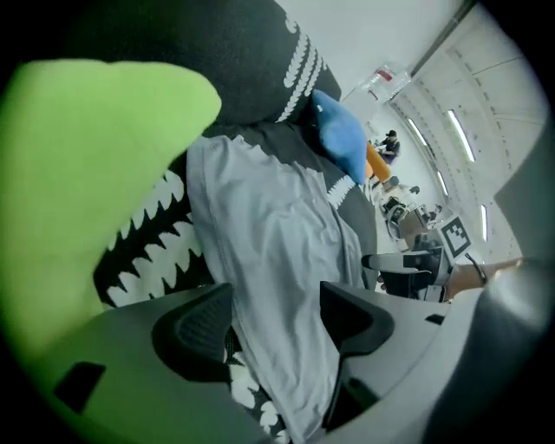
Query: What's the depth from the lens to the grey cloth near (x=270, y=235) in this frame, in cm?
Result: Roughly 15.5 centimetres from the viewpoint.
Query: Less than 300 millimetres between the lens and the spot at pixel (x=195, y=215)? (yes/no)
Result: Yes
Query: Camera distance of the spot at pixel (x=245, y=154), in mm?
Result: It's 206 millimetres away.
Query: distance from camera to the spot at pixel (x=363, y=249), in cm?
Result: The spot at pixel (x=363, y=249) sits about 31.6 centimetres away.
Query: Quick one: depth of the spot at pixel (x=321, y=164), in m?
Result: 0.364 metres.
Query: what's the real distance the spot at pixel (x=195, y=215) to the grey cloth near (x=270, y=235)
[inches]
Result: The distance is about 3.4 inches.
